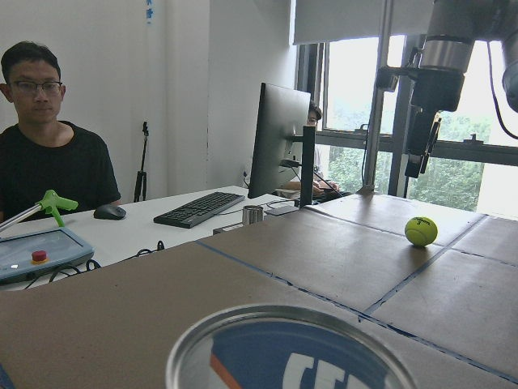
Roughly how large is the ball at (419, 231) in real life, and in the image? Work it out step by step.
Physical span ≈ 6.4 cm
Endpoints: (410, 241), (431, 220)
Span in the image = sqrt((431 - 410)^2 + (241 - 220)^2) = 30 px
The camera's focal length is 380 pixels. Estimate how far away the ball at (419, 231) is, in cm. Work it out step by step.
Depth = focal length * physical span / span in the image = 380 * 6.4 / 30 = 81.1 cm
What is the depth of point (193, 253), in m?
0.747
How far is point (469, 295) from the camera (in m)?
0.622
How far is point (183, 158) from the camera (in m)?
2.605
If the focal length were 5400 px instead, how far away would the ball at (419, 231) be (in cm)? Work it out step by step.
Depth = focal length * physical span / span in the image = 5400 * 6.4 / 30 = 1152.0 cm
